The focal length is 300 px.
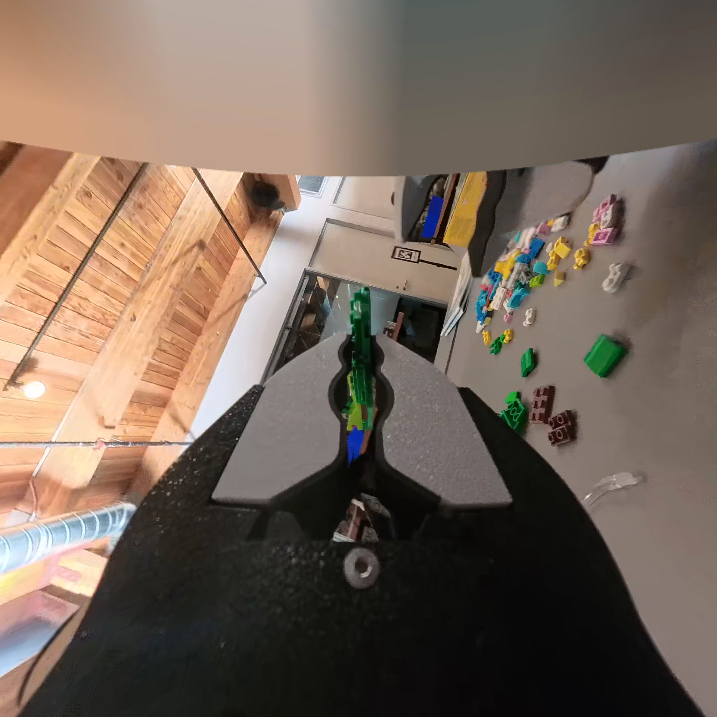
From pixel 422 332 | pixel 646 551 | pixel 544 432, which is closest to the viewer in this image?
pixel 646 551

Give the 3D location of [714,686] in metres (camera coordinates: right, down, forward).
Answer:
(0.090, 0.083, 0.076)

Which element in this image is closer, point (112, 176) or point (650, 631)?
point (650, 631)

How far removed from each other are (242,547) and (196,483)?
0.021 meters

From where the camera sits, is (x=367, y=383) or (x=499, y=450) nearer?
(x=499, y=450)

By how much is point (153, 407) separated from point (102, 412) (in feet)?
3.353

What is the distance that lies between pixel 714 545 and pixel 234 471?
13.2 centimetres

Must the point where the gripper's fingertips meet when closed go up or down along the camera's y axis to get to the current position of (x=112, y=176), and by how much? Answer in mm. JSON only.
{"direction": "up", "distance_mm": 1507}

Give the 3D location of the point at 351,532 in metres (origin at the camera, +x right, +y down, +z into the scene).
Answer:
(-0.039, 0.993, 1.719)

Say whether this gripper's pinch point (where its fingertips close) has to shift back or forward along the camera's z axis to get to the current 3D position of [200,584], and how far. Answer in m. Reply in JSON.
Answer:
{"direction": "back", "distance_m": 0.097}

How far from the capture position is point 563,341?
0.191 meters

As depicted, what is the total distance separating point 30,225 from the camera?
1.793 meters

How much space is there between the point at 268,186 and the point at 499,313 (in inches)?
197.16

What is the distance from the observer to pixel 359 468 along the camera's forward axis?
5.561 feet

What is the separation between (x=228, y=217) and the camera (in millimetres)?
4088

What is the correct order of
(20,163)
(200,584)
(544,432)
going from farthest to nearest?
(20,163)
(544,432)
(200,584)

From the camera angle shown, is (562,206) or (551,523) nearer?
(551,523)

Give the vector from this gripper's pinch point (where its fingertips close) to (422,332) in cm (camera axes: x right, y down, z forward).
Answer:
(91.8, -37.0, 419.4)

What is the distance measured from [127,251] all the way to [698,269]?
3678mm

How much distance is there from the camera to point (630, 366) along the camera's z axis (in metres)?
0.132

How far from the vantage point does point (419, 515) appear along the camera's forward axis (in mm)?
69

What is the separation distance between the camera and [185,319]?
383.4 cm

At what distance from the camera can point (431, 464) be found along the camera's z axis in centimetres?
7.1

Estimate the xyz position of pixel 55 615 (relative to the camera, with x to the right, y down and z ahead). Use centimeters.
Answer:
(-223.5, 189.7, 221.6)

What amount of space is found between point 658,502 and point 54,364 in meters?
3.518

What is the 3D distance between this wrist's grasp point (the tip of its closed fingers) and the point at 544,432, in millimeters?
131

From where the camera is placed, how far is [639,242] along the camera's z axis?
14.8 cm
